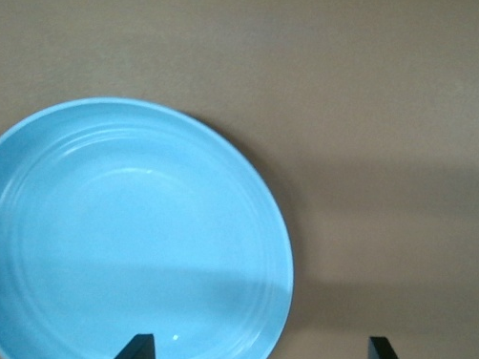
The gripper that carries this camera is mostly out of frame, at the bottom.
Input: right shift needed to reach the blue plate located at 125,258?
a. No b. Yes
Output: a.
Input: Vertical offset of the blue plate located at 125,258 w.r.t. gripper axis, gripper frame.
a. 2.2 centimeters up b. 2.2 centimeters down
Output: a.
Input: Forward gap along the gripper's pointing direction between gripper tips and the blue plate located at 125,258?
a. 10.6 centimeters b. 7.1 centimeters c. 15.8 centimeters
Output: b.
